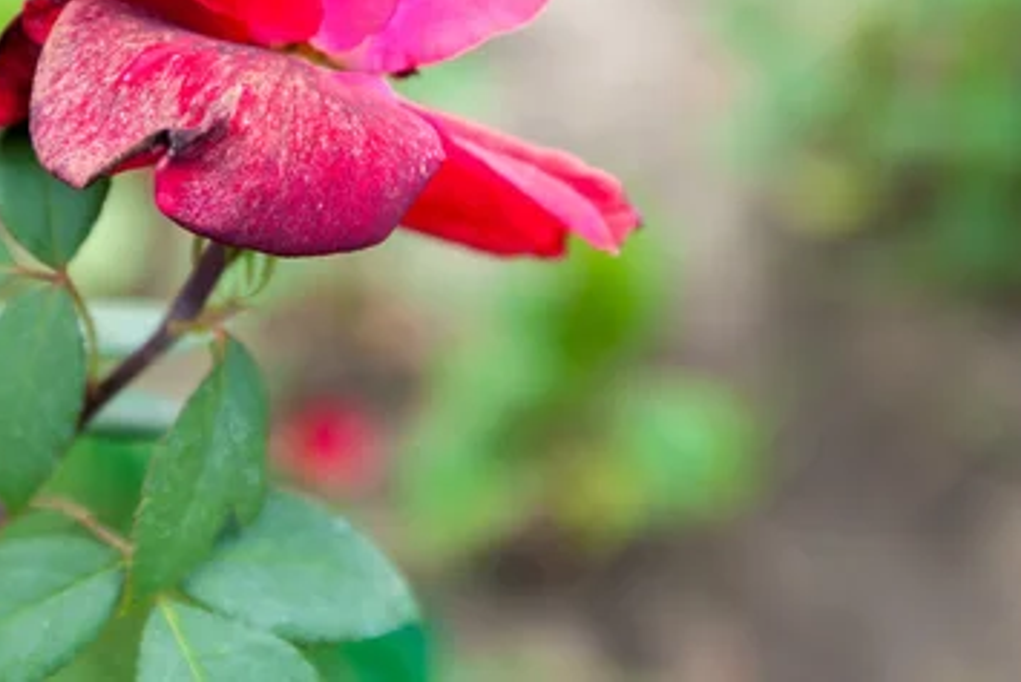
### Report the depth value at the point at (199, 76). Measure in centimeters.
29 cm

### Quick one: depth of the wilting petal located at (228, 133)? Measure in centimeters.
28 cm

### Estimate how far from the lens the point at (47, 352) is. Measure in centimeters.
31 cm

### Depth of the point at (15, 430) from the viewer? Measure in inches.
12 in

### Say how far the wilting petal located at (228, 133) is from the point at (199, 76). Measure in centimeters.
1 cm

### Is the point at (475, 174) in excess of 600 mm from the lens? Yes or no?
no

